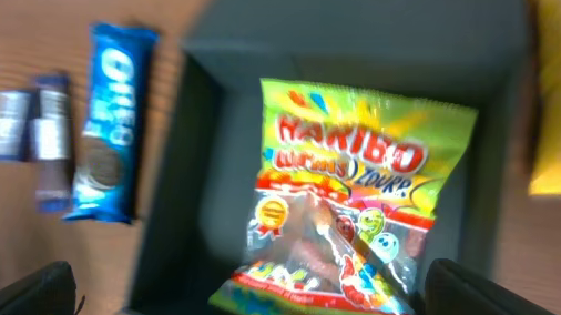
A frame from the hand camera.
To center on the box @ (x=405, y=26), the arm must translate right.
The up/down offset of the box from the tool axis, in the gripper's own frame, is 54 millimetres up.
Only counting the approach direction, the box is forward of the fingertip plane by 147 millimetres.
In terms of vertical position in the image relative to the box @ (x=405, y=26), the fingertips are further down.
